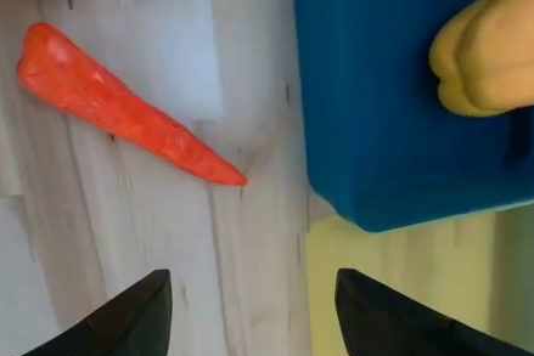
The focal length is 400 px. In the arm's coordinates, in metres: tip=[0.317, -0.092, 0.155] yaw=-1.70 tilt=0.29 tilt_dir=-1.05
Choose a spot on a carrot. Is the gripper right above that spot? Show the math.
Carrot: pixel (60, 73)
Spot straight below the gripper: (180, 208)
Gap right in the picture ≈ -0.065 m
Gap up in the picture ≈ 0.077 m
Picture right, in the arm's axes = (cos(yaw), sin(yaw)) = (cos(-1.70), sin(-1.70)) = (-0.129, -0.992)
Picture up, in the arm's axes = (-sin(yaw), cos(yaw)) = (0.992, -0.129)
Move = gap right × picture right + gap up × picture up = -0.065 × (-0.129, -0.992) + 0.077 × (0.992, -0.129) = (0.085, 0.055) m
Goal = tip + move = (0.317, -0.092) + (0.085, 0.055) = (0.402, -0.037) m
Length of the move = √(0.085² + 0.055²) = 0.101 m
Lined up (within 0.02 m)? 0.101 ≥ 0.02, so no
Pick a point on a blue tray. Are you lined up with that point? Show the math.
Blue tray: pixel (414, 164)
Spot straight below the gripper: (180, 208)
Gap right in the picture ≈ 0.177 m
Gap up in the picture ≈ 0.028 m
Picture right, in the arm's axes = (cos(yaw), sin(yaw)) = (cos(-1.70), sin(-1.70)) = (-0.129, -0.992)
Picture up, in the arm's axes = (-sin(yaw), cos(yaw)) = (0.992, -0.129)
Move = gap right × picture right + gap up × picture up = 0.177 × (-0.129, -0.992) + 0.028 × (0.992, -0.129) = (0.005, -0.179) m
Goal = tip + move = (0.317, -0.092) + (0.005, -0.179) = (0.322, -0.271) m
Length of the move = √(0.005² + (-0.179)²) = 0.179 m
Lined up (within 0.02 m)? 0.179 ≥ 0.02, so no
